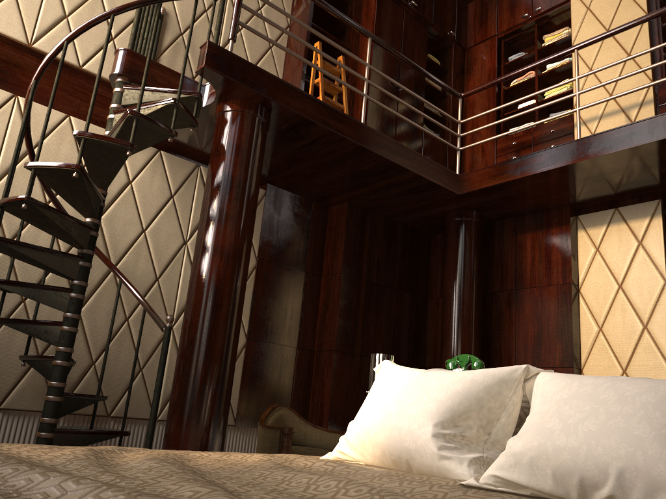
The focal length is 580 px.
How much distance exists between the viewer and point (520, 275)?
4.55m

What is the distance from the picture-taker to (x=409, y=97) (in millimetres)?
5166

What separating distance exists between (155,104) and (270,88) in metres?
0.67

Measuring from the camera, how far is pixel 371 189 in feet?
14.6

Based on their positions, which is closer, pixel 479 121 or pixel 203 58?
pixel 203 58

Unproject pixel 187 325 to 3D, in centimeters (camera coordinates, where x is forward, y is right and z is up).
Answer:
(300, -76, -40)

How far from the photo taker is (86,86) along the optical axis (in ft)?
12.4

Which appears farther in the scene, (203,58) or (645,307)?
(645,307)

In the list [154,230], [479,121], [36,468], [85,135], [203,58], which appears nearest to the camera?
[36,468]

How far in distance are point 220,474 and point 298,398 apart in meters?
3.41

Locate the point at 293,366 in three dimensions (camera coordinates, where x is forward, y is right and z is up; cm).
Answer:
(440, -31, -89)

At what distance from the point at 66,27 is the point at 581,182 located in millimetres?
3540

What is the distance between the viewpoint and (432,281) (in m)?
5.22

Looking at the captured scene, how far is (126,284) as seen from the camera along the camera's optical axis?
3.34 metres

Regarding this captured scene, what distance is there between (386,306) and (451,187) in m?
1.15

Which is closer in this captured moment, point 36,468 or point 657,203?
point 36,468

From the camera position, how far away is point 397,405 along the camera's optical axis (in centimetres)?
143

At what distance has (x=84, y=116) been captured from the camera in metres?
3.74

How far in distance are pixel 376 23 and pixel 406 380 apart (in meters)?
4.22

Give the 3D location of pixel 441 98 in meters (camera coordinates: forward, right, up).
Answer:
(5.69, 1.07, 1.49)

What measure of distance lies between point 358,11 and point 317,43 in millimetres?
843

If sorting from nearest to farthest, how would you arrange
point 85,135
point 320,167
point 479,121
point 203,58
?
1. point 85,135
2. point 203,58
3. point 320,167
4. point 479,121

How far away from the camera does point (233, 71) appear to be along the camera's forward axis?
3.16 meters
